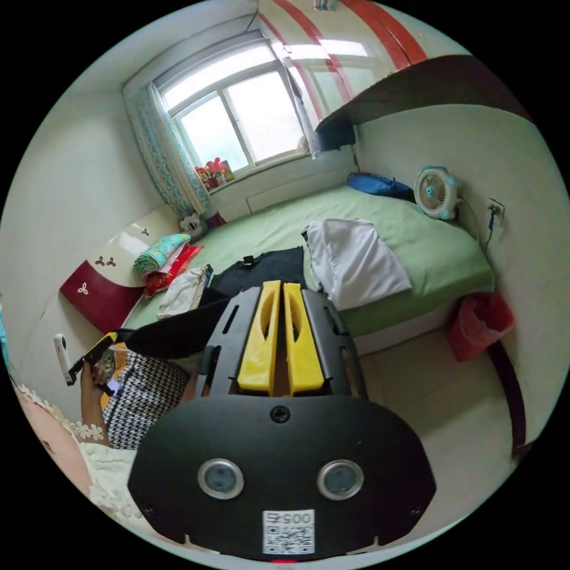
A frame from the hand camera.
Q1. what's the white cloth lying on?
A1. the green bed

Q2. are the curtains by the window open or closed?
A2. the curtains are pulled open to the side.

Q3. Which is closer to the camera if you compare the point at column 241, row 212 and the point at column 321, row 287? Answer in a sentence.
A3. Depth-wise, of the point at column 241, row 212 and the point at column 321, row 287, the nearer is the point at column 321, row 287.

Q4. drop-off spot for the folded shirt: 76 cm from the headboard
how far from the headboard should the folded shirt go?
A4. it should go 76 cm from the headboard.

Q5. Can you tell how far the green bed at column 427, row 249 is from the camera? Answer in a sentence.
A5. As far as I can tell, the green bed at column 427, row 249 is 0.55 meters from the camera.

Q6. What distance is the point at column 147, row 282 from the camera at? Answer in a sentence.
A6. The distance between the lens and the point at column 147, row 282 is 1.25 meters.

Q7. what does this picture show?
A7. a fisheye view of a small bedroom with clothes on a bed, a fan and a bright window, seen from behind a black gripper with yellow fingers.

